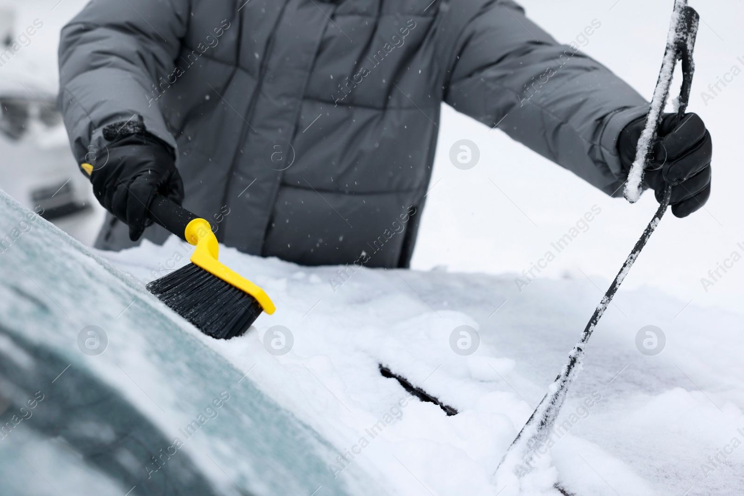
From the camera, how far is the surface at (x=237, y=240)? The depth is 114.5 cm.
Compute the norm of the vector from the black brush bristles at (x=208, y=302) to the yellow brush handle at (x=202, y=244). They're about 8.5 cm apart.
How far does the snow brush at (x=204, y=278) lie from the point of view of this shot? It's about 76.3 cm away.
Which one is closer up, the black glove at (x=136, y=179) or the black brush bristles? The black brush bristles are in front.
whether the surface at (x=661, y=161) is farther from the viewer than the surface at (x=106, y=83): No.
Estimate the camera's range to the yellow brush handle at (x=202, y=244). Around 78.3 cm.
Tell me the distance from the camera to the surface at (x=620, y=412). 78.7 cm.
